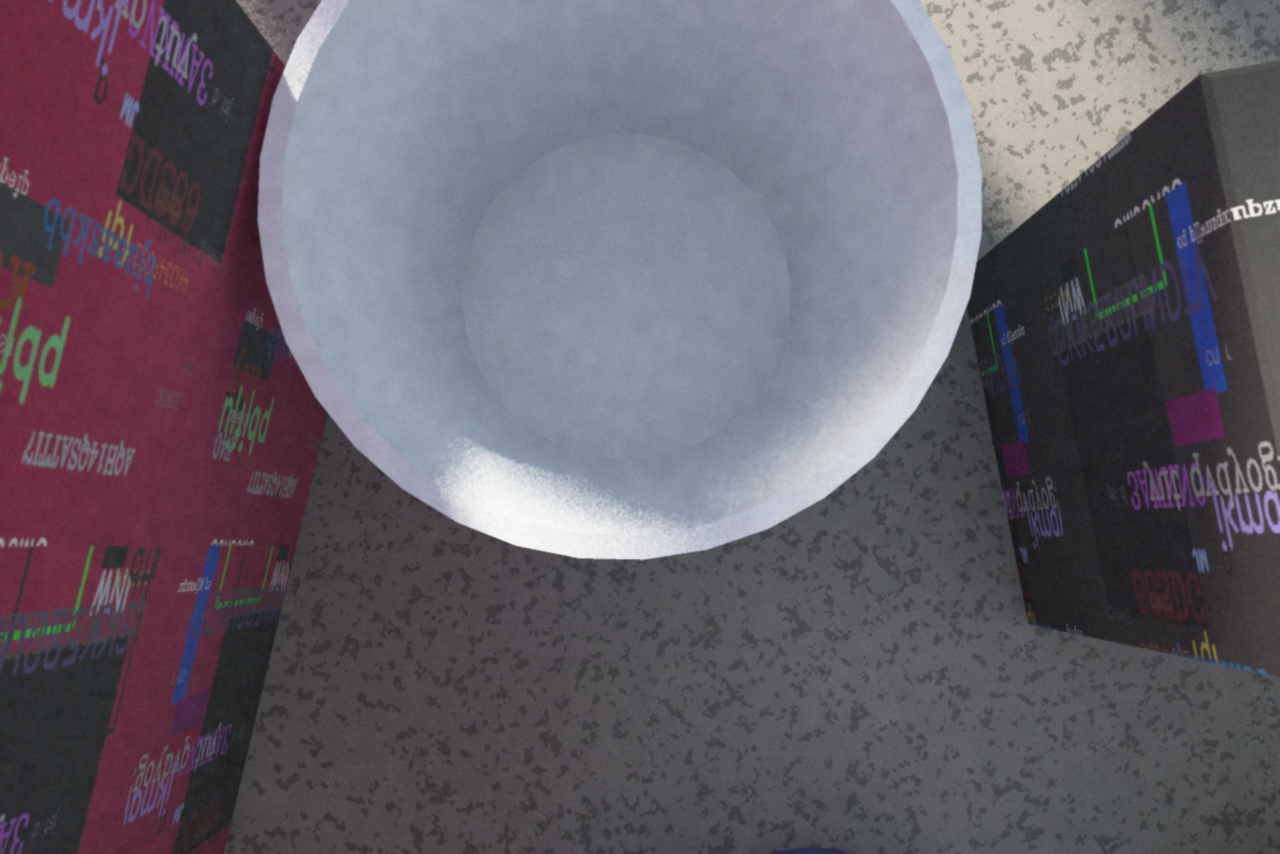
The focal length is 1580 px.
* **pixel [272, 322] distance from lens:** 22.8 centimetres
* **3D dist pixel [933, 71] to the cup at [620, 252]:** 8.9 centimetres
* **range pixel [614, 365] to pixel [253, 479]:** 6.9 centimetres
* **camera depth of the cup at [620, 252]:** 27.7 centimetres
